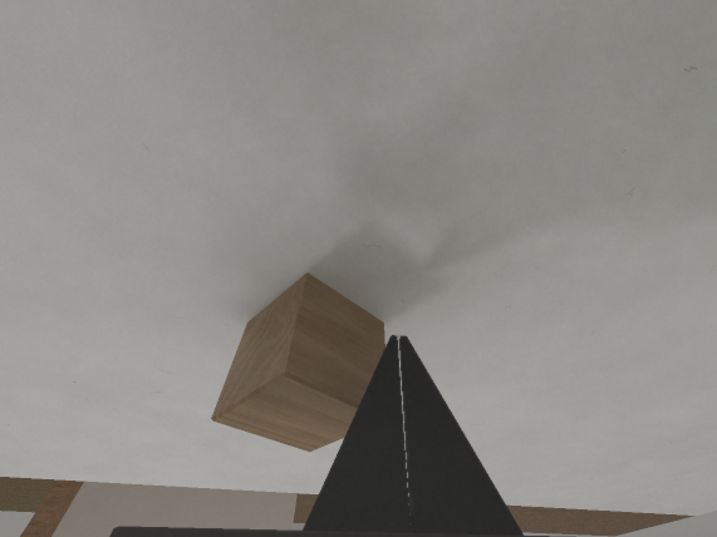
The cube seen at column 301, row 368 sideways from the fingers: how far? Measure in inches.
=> 1.2in left
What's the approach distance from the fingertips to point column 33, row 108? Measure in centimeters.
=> about 2.1cm
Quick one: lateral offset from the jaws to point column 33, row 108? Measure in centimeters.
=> 10.3cm left
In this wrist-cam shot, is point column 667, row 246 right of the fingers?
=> yes
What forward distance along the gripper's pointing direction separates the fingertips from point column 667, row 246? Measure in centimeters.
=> about 2.7cm
